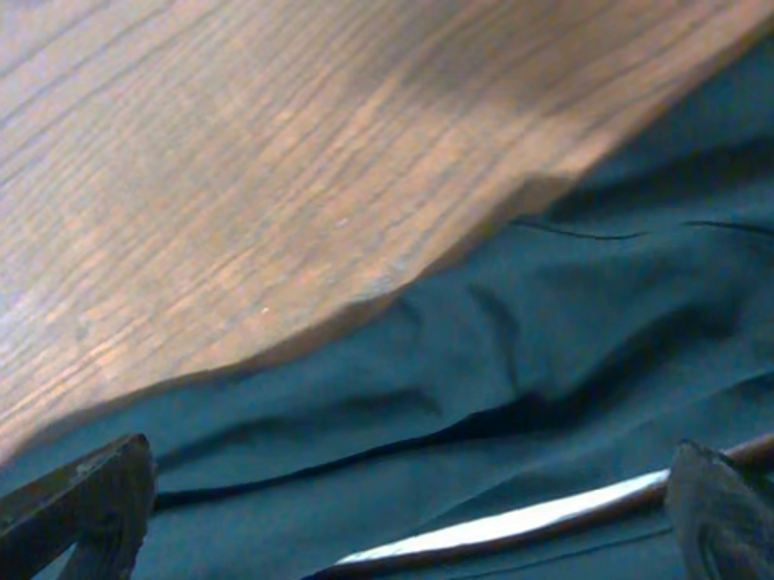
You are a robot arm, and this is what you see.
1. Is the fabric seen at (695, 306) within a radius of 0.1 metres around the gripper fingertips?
no
